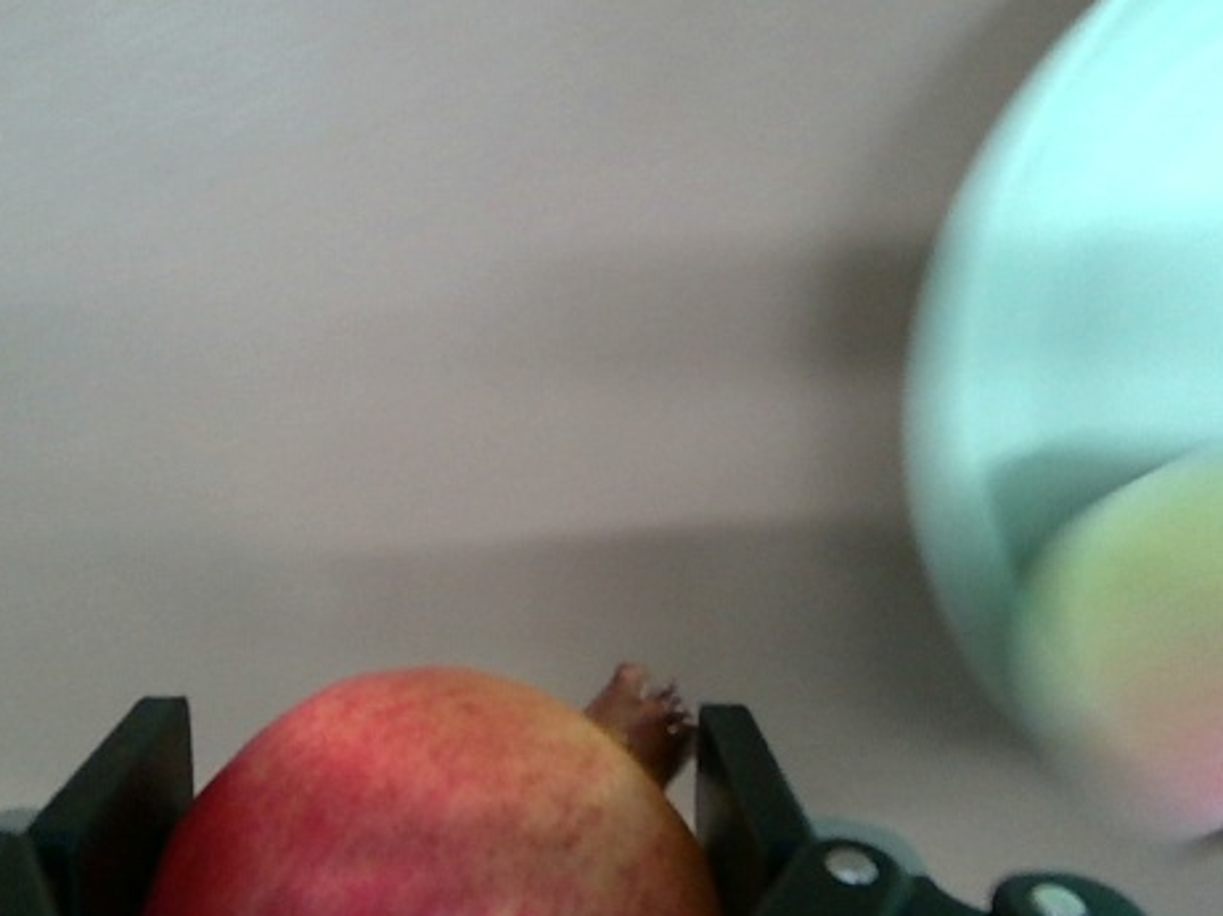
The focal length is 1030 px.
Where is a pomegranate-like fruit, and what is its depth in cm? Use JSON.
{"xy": [435, 827], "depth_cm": 12.2}
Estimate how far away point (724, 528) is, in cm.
25.4
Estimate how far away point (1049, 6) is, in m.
0.223
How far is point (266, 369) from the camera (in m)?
0.259
